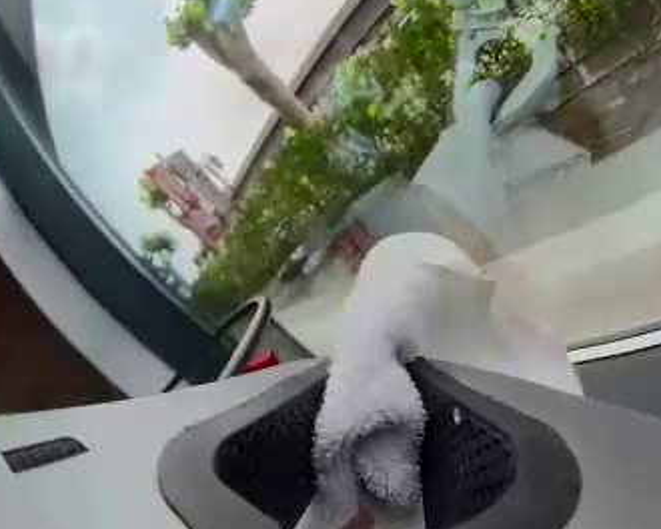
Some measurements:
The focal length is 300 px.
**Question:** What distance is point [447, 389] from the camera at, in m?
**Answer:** Approximately 0.082 m.

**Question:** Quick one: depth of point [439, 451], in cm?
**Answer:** It's about 8.5 cm away.

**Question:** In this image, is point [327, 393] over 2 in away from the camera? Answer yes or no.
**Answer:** yes

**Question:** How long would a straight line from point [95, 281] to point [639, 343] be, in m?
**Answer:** Close to 0.918 m.

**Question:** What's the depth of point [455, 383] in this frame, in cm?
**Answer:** Approximately 8.3 cm.

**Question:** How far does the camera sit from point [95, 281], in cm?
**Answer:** The camera is 63.5 cm from point [95, 281].

